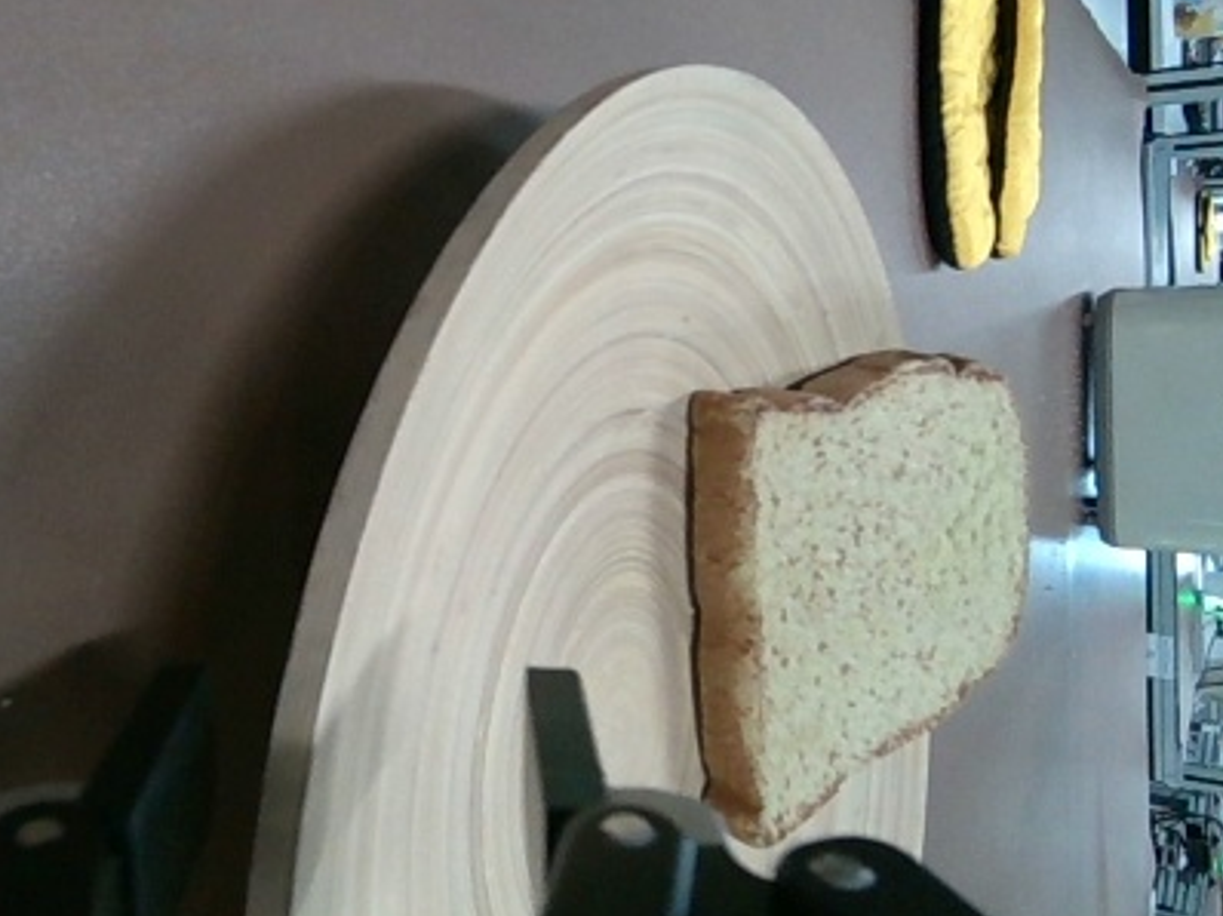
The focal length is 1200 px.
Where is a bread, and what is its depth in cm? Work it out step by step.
Location: (855, 496)
Edge pixels: (853, 362), (868, 761)
Span in pixels = sqrt((868 - 853)**2 + (761 - 362)**2) = 399 px
True span ~ 11.2 cm
Distance = focal length * true span / span in pixels = 1200 * 11.2 / 399 = 33.7 cm
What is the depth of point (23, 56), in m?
0.166
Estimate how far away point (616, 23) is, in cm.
31.9
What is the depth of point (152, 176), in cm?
18.5
